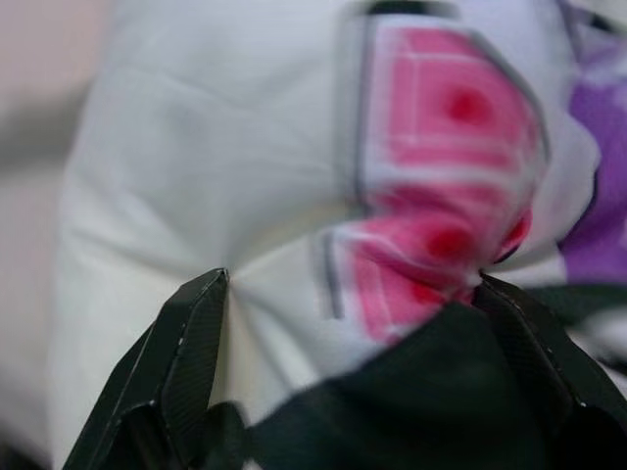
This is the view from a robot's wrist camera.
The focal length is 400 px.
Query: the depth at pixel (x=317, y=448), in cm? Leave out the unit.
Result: 7.7
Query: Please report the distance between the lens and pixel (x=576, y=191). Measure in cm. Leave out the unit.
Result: 10.0
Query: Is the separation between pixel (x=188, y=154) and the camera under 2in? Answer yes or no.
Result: No.
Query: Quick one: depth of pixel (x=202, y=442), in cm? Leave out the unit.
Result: 8.4
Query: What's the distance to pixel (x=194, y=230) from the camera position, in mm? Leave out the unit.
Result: 110
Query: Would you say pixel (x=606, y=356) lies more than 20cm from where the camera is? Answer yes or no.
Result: No.
